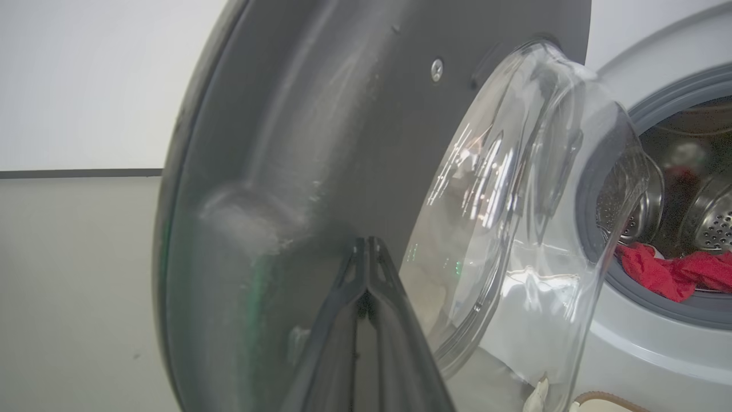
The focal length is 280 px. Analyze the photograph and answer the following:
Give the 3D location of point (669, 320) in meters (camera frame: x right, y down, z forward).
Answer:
(0.459, 0.148, 0.400)

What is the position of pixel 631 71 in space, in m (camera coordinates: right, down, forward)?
(0.336, -0.193, 0.336)

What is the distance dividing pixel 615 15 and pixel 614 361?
1.707ft

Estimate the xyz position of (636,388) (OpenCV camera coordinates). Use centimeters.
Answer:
(45.5, 28.2, 44.6)

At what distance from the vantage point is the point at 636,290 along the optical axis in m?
0.42

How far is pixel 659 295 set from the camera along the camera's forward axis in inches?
15.91

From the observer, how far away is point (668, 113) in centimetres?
32.5

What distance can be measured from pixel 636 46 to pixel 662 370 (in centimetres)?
47.6

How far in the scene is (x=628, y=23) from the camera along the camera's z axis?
0.31 m

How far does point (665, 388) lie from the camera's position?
16.34 inches

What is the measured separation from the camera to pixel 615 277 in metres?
0.43

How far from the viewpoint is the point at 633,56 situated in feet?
1.08

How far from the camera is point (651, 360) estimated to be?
0.42 m

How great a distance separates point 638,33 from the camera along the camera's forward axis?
0.31 metres
